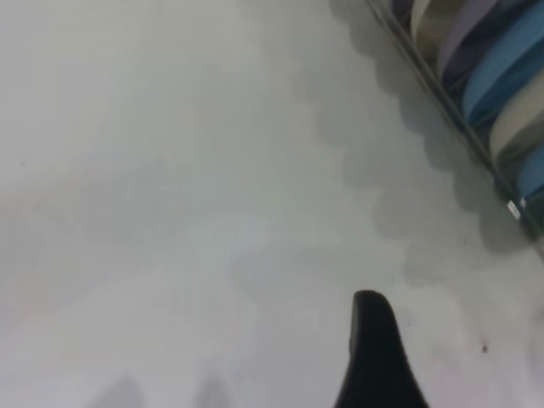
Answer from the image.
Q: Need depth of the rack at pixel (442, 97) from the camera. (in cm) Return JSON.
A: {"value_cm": 44.2}
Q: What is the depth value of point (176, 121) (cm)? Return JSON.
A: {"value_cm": 31.3}
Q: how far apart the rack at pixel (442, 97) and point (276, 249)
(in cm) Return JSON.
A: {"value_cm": 22.7}
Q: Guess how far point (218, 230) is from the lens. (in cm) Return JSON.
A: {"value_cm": 29.4}
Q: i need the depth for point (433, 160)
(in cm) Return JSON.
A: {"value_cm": 41.4}
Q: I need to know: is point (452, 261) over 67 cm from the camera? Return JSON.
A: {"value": false}
